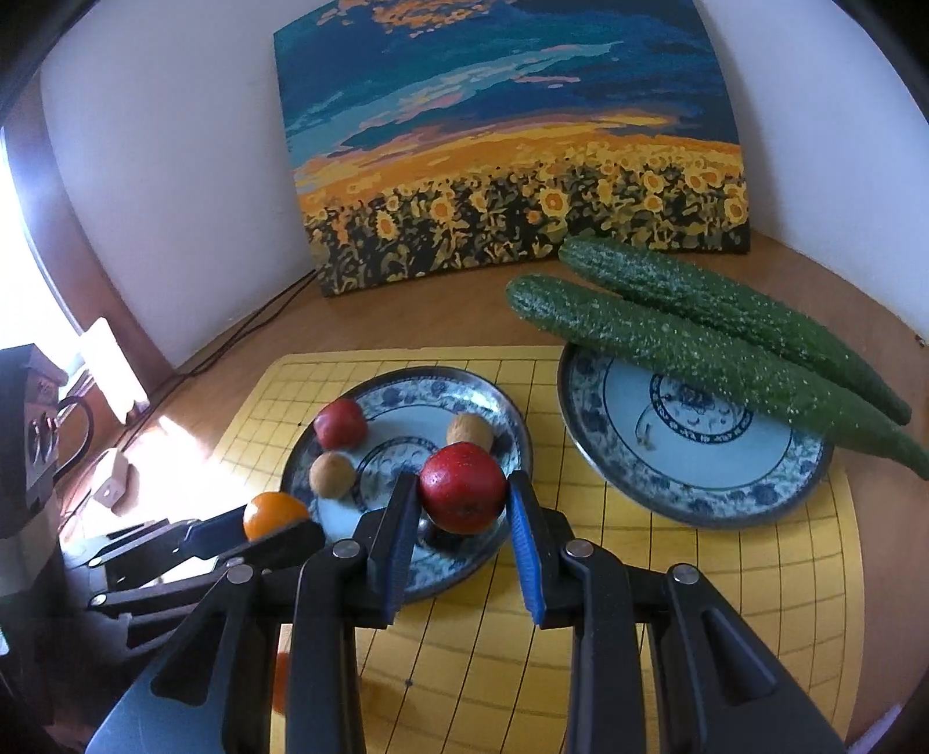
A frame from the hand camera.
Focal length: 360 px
<question>If both were identical tools, which would look smaller to this wrist camera, the red fruit seen at (463,485) or the tan fruit seen at (330,472)?</question>
<answer>The tan fruit</answer>
<question>Suppose the photo is turned upside down. Does the sunflower painting end up nearer the bottom than the tan fruit seen at (330,472)?</question>
<answer>Yes</answer>
